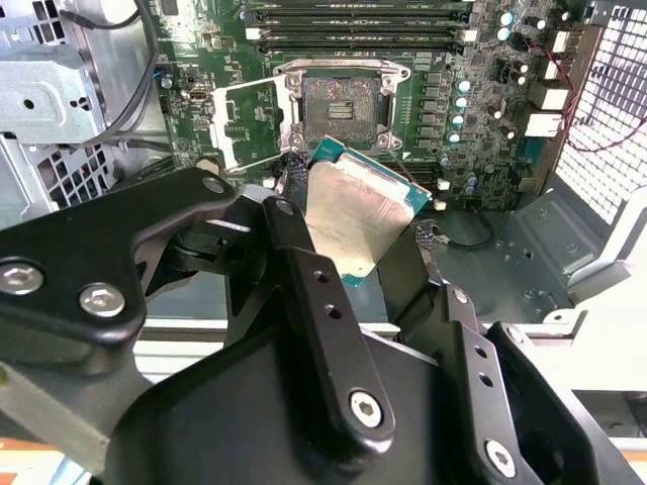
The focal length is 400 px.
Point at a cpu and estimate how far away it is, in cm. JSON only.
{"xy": [365, 201], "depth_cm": 14.1}
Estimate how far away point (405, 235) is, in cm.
14.3
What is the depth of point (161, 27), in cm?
28.5
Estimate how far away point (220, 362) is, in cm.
6.5
